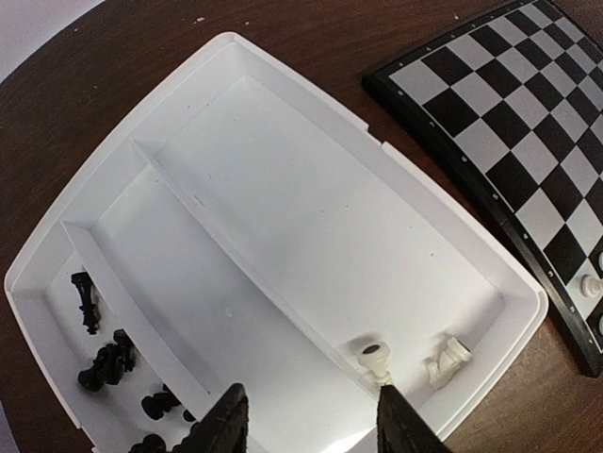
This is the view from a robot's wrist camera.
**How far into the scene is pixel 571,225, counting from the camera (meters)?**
0.172 m

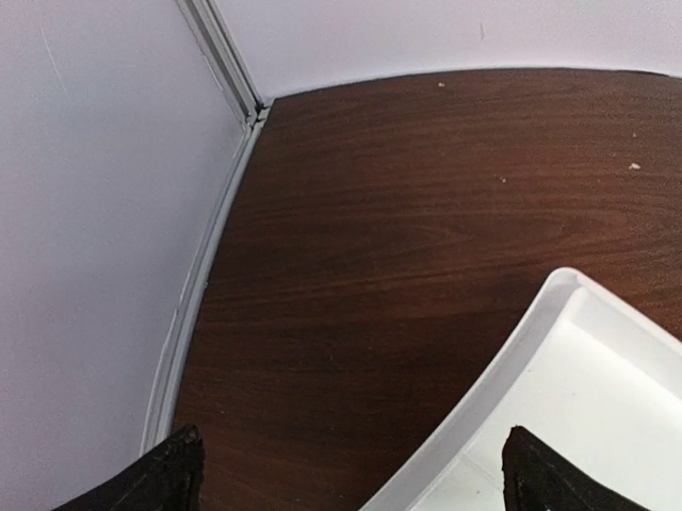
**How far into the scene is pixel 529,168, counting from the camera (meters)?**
0.255 m

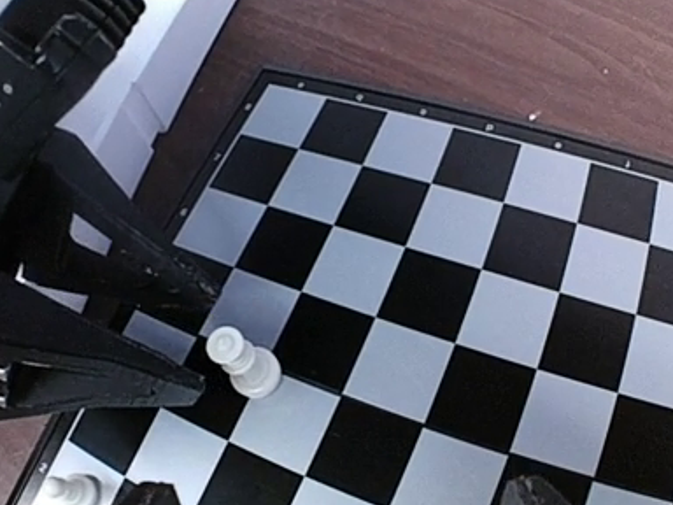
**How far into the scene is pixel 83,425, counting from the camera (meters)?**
0.221 m

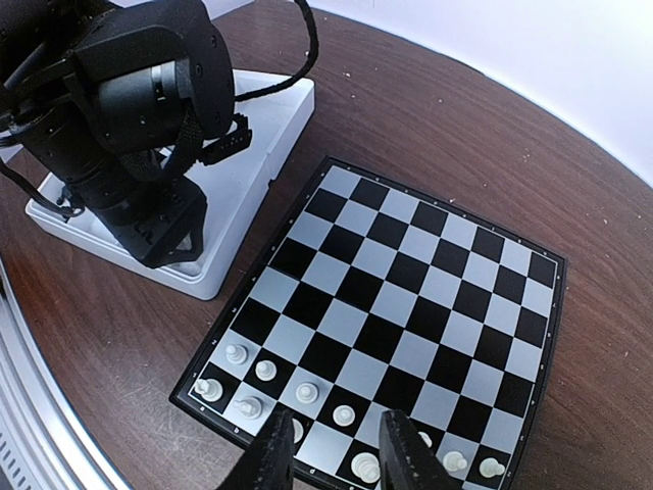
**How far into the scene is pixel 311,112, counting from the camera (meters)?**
0.412 m

